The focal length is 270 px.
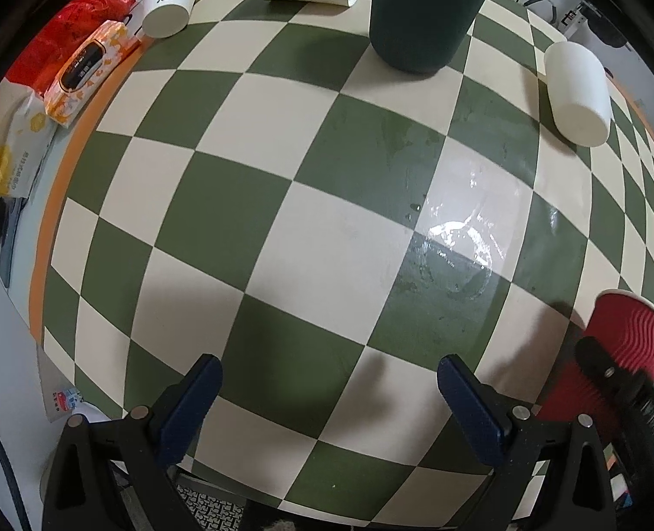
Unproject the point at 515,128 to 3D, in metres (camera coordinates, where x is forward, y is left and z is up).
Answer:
(0.153, -0.150, 0.113)

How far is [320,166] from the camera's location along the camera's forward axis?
0.515ft

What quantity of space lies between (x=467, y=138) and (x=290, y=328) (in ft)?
0.578

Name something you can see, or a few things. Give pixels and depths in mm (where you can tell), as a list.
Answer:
- white cup (579, 98)
- dark green container (418, 28)
- green-and-cream checkered table (283, 226): 157 mm

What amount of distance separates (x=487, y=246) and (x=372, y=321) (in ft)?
0.297

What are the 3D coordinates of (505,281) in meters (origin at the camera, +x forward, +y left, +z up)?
(0.150, -0.120, -0.009)

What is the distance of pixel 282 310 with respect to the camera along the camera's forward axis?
6.11 inches

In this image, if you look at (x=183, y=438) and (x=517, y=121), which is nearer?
(x=183, y=438)

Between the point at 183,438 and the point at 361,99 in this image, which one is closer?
the point at 183,438

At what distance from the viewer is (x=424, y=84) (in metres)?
0.156

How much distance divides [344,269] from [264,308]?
5.3cm

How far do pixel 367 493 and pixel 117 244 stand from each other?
27.8cm

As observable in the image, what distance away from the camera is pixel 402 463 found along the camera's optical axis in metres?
0.148

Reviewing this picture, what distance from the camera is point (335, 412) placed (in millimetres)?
152

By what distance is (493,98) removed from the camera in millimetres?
154

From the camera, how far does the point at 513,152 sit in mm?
152

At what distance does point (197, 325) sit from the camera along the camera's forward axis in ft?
0.515
